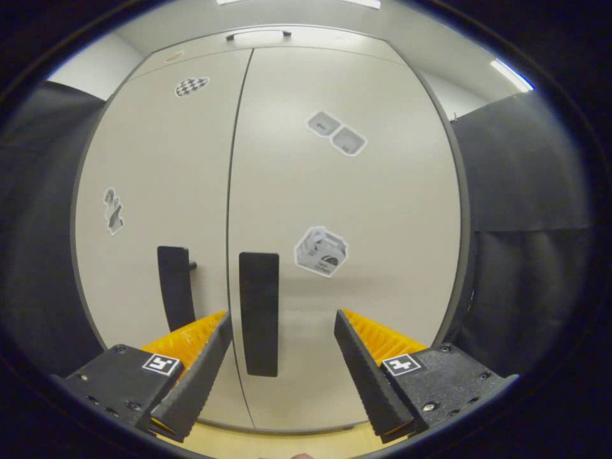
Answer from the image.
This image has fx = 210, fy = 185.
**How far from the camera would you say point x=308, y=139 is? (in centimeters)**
17.7

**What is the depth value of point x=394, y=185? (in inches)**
7.2

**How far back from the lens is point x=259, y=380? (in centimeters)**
17.6

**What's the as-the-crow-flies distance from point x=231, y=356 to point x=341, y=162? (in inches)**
10.1

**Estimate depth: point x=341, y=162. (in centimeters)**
17.9

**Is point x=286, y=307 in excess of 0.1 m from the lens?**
Yes

